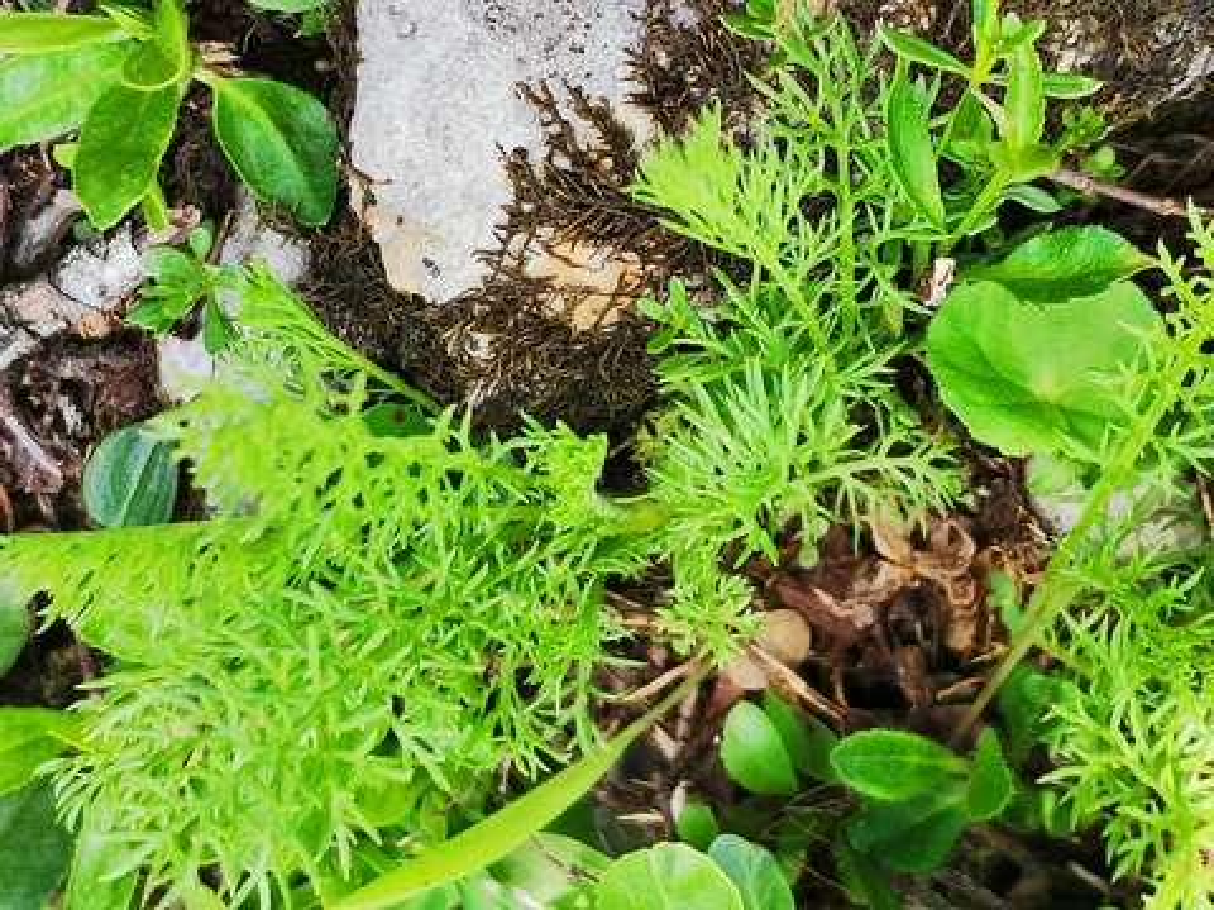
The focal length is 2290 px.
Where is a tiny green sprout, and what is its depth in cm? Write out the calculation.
Pixel: (185, 289)
Endpoints: (190, 231), (208, 352)
Apparent size = √((208 - 190)² + (352 - 231)²) = 122 px
True size ≈ 2.3 cm
Distance from the camera = focal length × true size / apparent size = 2290 × 2.3 / 122 = 43.2 cm
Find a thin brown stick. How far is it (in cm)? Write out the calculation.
Pixel: (1121, 193)
Endpoints: (1050, 175), (1207, 213)
Apparent size = √((1207 - 1050)² + (213 - 175)²) = 162 px
True size ≈ 2.8 cm
Distance from the camera = focal length × true size / apparent size = 2290 × 2.8 / 162 = 39.6 cm
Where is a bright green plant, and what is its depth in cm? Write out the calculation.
Pixel: (782, 332)
Endpoints: (722, 650), (813, 24)
Apparent size = √((813 - 722)² + (650 - 24)²) = 633 px
True size ≈ 10.7 cm
Distance from the camera = focal length × true size / apparent size = 2290 × 10.7 / 633 = 38.7 cm
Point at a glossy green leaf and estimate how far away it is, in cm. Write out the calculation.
Pixel: (1038, 365)
Endpoints: (931, 372), (1141, 355)
Apparent size = √((1141 - 931)² + (372 - 355)²) = 211 px
True size ≈ 3.5 cm
Distance from the camera = focal length × true size / apparent size = 2290 × 3.5 / 211 = 38.0 cm
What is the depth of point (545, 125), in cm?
40.1
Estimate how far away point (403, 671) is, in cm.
36.1
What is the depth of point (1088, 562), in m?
0.38
